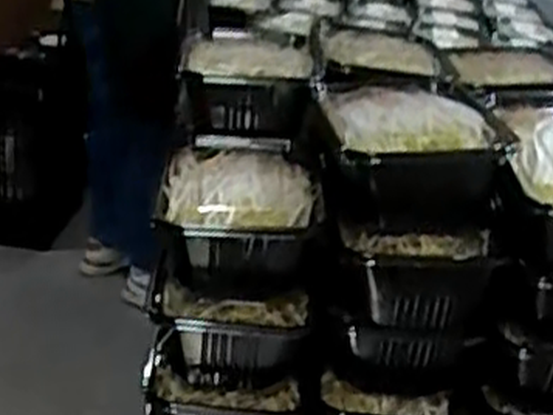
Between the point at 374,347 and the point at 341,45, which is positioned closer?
the point at 374,347

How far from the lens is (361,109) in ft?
2.26

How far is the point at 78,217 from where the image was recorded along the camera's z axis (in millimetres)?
2668

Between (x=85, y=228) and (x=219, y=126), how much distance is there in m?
1.95

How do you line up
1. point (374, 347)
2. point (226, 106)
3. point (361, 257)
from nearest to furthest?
point (361, 257) < point (374, 347) < point (226, 106)

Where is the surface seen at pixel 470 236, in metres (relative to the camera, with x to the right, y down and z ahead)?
(0.132, 0.020, 0.653)

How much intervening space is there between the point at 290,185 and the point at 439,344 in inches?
6.10

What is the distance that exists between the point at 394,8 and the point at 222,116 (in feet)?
3.18

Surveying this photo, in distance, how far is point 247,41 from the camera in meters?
0.86

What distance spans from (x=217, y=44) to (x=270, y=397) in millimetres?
319

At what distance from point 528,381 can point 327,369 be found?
0.15 m

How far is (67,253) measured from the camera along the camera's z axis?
2684mm

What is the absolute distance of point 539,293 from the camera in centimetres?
65.7

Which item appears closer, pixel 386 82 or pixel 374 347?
pixel 374 347

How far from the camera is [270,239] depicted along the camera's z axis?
615mm

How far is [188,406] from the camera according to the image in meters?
0.65

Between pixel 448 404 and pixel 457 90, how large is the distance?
0.813 ft

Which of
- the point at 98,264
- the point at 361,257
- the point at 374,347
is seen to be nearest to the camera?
the point at 361,257

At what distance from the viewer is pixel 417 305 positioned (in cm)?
65.1

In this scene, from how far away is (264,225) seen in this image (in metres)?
0.63

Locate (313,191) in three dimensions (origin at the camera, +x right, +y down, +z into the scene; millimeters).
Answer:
(26, -12, 680)

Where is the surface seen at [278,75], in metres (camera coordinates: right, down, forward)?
(0.001, -0.107, 0.773)

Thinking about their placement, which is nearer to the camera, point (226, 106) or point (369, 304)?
point (369, 304)
